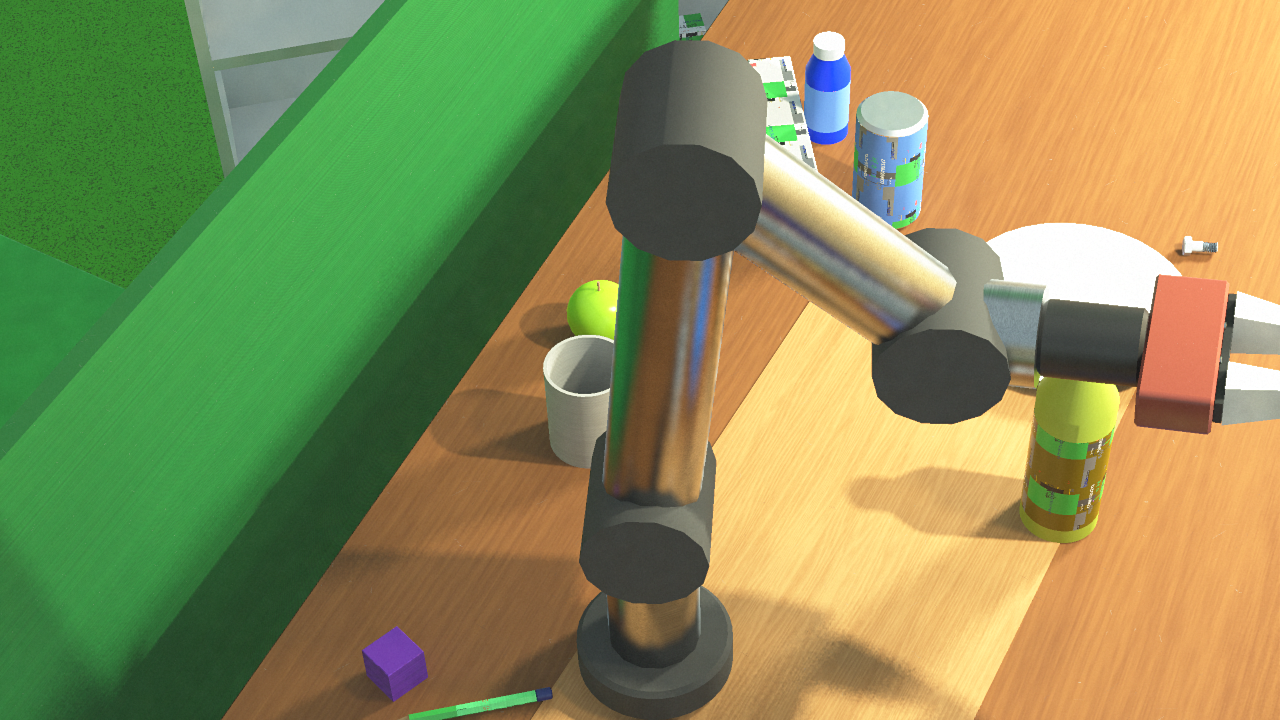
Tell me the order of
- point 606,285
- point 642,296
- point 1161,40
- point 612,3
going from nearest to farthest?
point 642,296 → point 606,285 → point 1161,40 → point 612,3

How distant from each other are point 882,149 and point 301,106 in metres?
0.529

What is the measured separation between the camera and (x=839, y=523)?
1727 millimetres

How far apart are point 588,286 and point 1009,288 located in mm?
548

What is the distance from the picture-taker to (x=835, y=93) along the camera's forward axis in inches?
80.06

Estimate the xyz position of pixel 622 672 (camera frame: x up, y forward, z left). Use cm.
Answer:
(-23.8, 158.4, 1.3)

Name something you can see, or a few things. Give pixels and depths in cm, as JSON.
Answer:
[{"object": "bottle", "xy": [827, 90], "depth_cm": 203.0}, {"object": "bolt", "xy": [1197, 246], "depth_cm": 193.8}]

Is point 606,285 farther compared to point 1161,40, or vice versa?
point 1161,40

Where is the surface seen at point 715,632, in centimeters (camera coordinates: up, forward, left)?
(-21.1, 160.8, -5.8)

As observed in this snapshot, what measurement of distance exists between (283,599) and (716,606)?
2.005 feet

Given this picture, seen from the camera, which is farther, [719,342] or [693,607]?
[693,607]

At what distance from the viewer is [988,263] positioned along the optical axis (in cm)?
142.8

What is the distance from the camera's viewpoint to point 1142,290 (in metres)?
1.900

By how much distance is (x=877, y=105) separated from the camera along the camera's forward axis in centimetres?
192.4

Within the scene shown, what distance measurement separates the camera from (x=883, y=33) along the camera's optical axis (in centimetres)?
220.5

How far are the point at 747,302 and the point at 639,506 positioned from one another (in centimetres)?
50.3

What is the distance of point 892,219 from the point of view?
6.460ft

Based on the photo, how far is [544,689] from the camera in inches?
63.25
